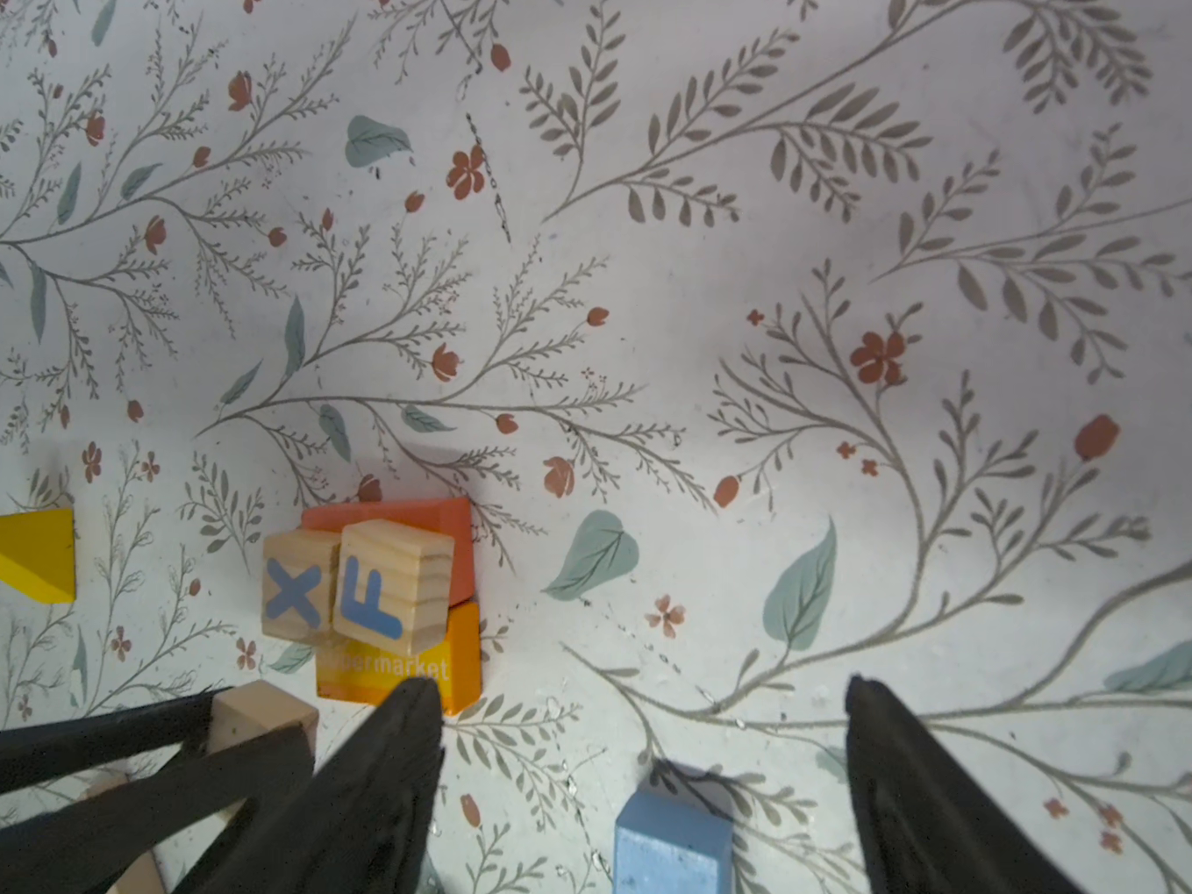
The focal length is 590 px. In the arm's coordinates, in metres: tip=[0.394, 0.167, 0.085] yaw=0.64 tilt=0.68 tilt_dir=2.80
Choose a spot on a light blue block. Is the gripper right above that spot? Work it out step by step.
Light blue block: at (669, 840)
Where the gripper would land: (743, 603)
Gap right in the picture ~ -0.016 m
Gap up in the picture ~ -0.054 m
Picture right, in the arm's axes = (cos(yaw), sin(yaw)) = (cos(0.64), sin(0.64)) = (0.802, 0.597)
Picture up, in the arm's axes = (-sin(yaw), cos(yaw)) = (-0.597, 0.802)
Move = gap right * picture right + gap up * picture up = -0.016 * (0.802, 0.597) + (-0.054) * (-0.597, 0.802) = (0.019, -0.053) m
New position = tip + move = (0.394, 0.167) + (0.019, -0.053) = (0.413, 0.114) m
Distance to move = sqrt(0.019**2 + (-0.053)**2) = 0.056 m
Lined up (within 0.02 m)? 0.056 >= 0.02, so no
